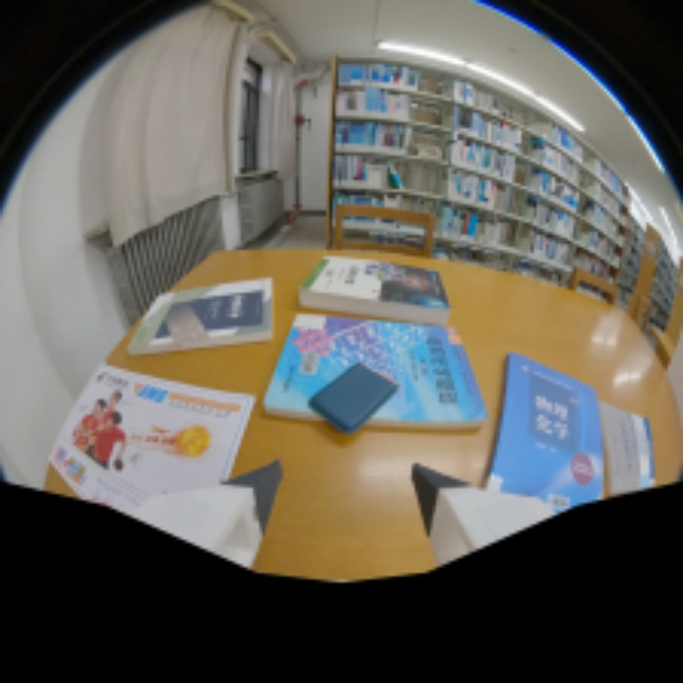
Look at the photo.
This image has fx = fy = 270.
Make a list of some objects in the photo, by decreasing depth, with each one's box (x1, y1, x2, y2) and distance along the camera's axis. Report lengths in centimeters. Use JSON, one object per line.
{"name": "metal radiator", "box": [238, 174, 284, 244], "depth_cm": 271.9}
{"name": "metal radiator", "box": [107, 198, 226, 326], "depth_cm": 126.0}
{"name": "wooden chair", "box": [332, 204, 436, 256], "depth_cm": 92.9}
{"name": "white book", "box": [299, 256, 451, 326], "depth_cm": 45.3}
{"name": "gray and navy book", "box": [128, 277, 271, 354], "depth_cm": 42.0}
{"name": "blue textbook", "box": [265, 314, 488, 430], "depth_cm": 31.5}
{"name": "dark blue case", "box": [308, 363, 399, 433], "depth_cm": 28.4}

